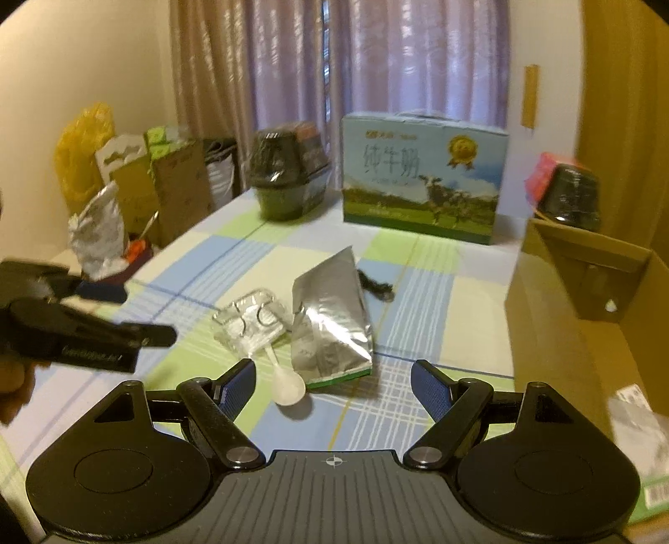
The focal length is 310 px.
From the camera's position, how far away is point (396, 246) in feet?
1.652

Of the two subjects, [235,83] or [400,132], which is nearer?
[400,132]

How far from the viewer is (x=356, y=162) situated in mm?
500

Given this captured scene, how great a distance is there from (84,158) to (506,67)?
1908mm

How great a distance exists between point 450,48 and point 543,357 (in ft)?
4.534

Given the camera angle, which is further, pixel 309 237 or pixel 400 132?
pixel 309 237

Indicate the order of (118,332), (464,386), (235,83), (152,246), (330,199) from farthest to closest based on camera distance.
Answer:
(235,83) > (152,246) > (330,199) > (118,332) > (464,386)

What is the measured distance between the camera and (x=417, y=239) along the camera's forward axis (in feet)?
1.722

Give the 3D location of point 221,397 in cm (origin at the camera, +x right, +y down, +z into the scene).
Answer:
(-3.5, 3.4, 9.1)

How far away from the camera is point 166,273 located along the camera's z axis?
1.530ft

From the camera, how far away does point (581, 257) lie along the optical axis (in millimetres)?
294

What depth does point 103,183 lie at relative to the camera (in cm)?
105.1

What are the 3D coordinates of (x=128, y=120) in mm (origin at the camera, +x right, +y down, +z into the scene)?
(-1173, -962, 1323)

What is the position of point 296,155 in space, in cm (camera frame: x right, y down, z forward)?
(-6.4, -23.6, 51.8)

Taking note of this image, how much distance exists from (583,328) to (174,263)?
641 mm

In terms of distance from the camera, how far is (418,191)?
1.613 feet

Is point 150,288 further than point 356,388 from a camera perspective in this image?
Yes

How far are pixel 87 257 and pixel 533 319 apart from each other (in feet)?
4.199

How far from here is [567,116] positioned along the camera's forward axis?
1.586 feet

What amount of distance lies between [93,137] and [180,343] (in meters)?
1.363

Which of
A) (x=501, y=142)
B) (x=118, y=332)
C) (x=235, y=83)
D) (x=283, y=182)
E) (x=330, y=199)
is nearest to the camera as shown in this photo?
(x=118, y=332)

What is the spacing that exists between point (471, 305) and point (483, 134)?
261 millimetres

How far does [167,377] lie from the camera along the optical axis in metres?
0.301
